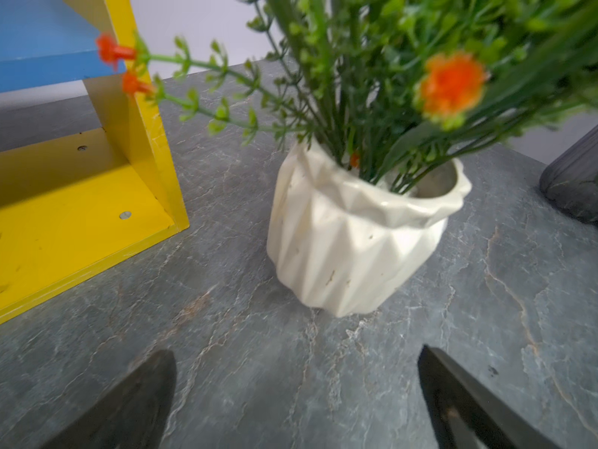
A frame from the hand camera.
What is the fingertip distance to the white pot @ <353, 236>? My estimate: 5.5 cm.
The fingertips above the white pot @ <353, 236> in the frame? No.
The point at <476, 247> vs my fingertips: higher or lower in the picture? In the picture, the point at <476, 247> appears higher than the fingertips.
